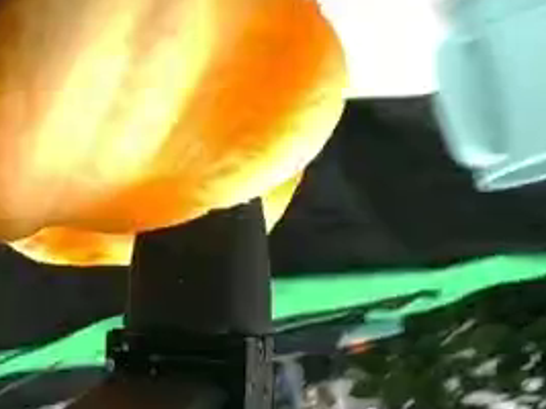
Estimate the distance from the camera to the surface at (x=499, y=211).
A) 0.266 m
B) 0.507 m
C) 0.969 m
C)
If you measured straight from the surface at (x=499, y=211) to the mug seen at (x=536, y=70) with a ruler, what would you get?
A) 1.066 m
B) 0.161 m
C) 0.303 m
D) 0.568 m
D)
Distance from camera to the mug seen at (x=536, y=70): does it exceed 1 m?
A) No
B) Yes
A)
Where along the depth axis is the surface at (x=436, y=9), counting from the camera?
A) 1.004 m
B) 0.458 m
B)
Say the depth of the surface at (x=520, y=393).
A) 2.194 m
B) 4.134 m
B)
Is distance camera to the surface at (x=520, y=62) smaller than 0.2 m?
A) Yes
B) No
B)
